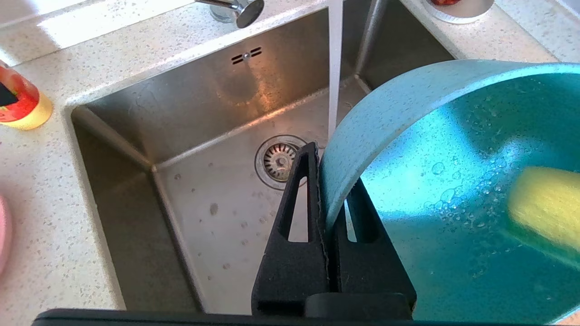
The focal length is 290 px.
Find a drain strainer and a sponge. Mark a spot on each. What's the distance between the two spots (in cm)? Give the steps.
Drain strainer: at (278, 148), depth ≈ 58.0 cm
Sponge: at (544, 193), depth ≈ 12.6 cm
Difference in the image plane ≈ 14.4 cm
Depth difference = 58.0 - 12.6 = 45.4 cm
Distance = √(difference in the image plane² + depth difference²) = √(14.4² + 45.4²) = 47.6 cm
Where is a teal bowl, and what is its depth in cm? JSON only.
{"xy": [470, 120], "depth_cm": 13.5}
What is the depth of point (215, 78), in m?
0.456
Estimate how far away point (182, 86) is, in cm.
43.7
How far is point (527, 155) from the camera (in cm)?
13.0
